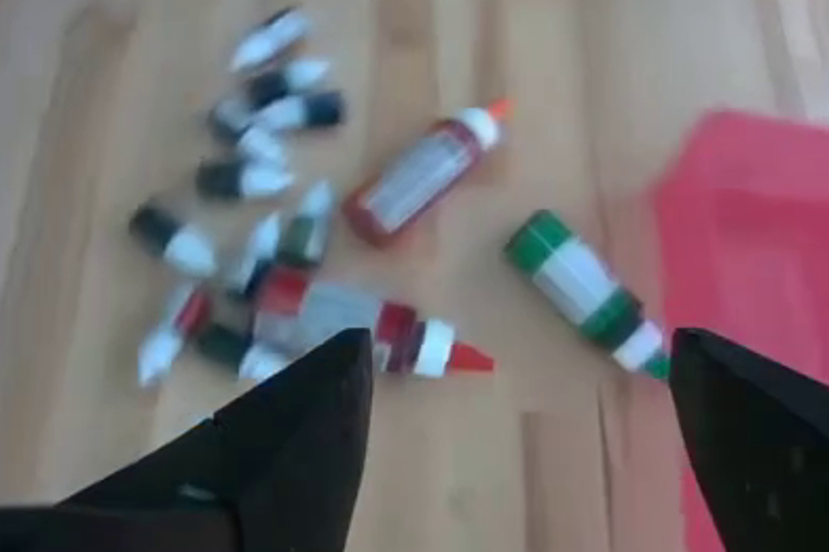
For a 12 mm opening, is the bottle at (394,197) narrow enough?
No.

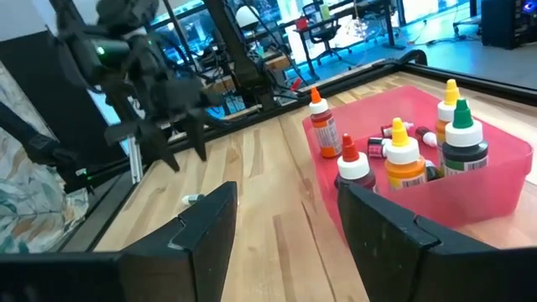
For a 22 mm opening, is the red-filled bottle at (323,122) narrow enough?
No.

